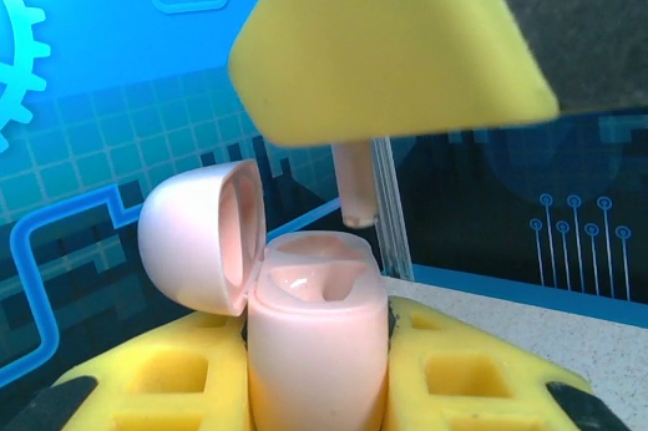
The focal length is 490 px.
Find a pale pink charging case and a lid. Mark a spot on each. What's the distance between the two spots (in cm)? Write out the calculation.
Pale pink charging case: pixel (310, 293), depth ~ 7.0 cm
Lid: pixel (203, 219), depth ~ 6.7 cm
Difference in the image plane ~ 1.8 cm
Depth difference = 7.0 - 6.7 = 0.3 cm
Distance = sqrt(difference in the image plane**2 + depth difference**2) = sqrt(1.8**2 + 0.3**2) = 1.8 cm
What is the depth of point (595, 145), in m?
0.62
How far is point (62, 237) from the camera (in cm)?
51.4
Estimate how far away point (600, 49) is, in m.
0.04
